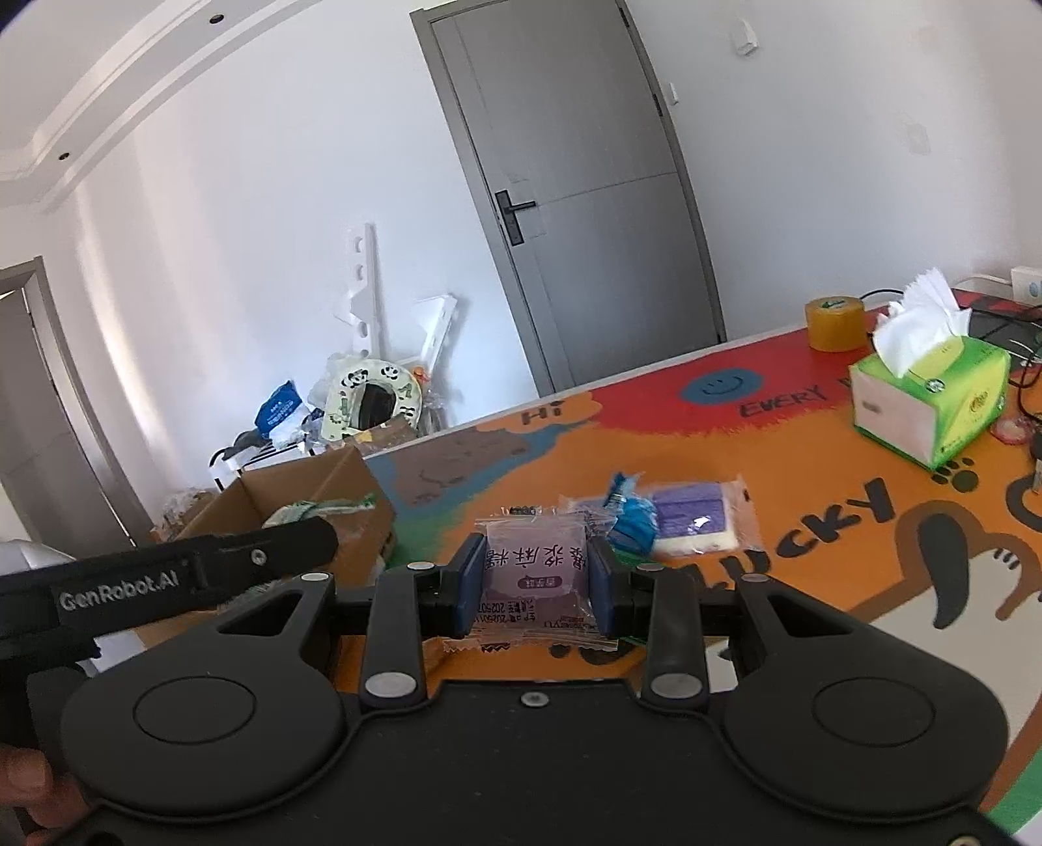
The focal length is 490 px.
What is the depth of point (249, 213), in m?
1.715
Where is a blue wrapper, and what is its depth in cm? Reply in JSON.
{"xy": [629, 515], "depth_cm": 28.2}
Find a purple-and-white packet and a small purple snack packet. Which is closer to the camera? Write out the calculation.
Purple-and-white packet: at (697, 521), depth ≈ 28.8 cm
Small purple snack packet: at (536, 573), depth ≈ 12.6 cm
Comparison: 12.6 < 28.8
Closer: small purple snack packet
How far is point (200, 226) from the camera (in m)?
1.710
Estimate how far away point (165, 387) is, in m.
2.005
